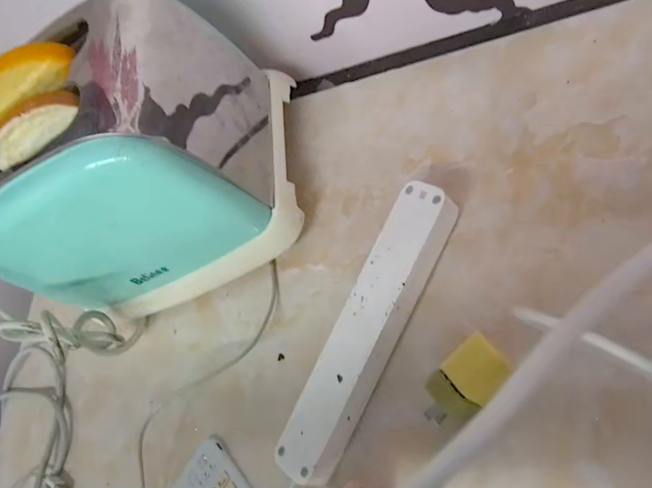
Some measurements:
The spot at 241,100 appears at a camera distance of fifty-two centimetres.
The spot at 365,264 is more remote from the camera than the spot at 647,157 by eleven centimetres.
In this photo, of the spot at 430,89 and the spot at 137,420, the more distant one is the spot at 137,420.
Measured from the camera, the spot at 595,53 is forty-three centimetres away.
The spot at 241,100 and the spot at 595,53 sit about twenty-eight centimetres from each other.
From the spot at 365,264 to the spot at 647,157 it is twenty-two centimetres.
In camera coordinates, the spot at 612,417 has a depth of thirty-four centimetres.
